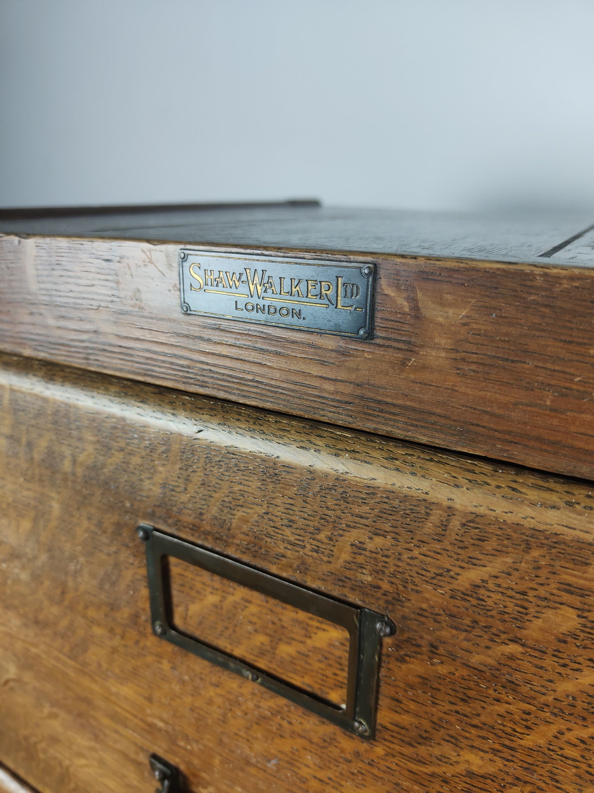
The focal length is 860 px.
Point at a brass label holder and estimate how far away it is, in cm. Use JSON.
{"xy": [288, 595], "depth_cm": 28.4}
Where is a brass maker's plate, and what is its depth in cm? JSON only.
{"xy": [279, 291], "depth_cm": 26.1}
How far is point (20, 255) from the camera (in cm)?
31.9
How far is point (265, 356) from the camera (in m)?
0.272
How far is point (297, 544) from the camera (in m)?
0.280
